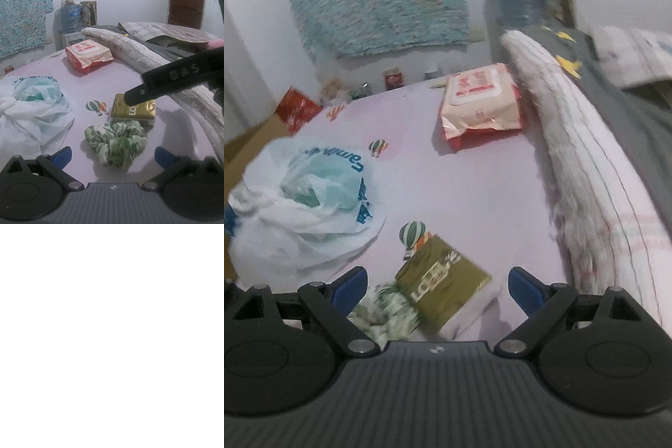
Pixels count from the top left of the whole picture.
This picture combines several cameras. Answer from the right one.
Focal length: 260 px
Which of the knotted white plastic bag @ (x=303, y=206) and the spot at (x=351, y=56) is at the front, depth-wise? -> the knotted white plastic bag @ (x=303, y=206)
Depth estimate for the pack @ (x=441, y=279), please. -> roughly 7.4 in
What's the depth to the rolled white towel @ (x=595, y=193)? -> roughly 7.1 in
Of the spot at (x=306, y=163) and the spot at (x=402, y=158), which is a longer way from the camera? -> the spot at (x=402, y=158)
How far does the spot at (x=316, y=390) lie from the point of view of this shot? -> roughly 1.6 in
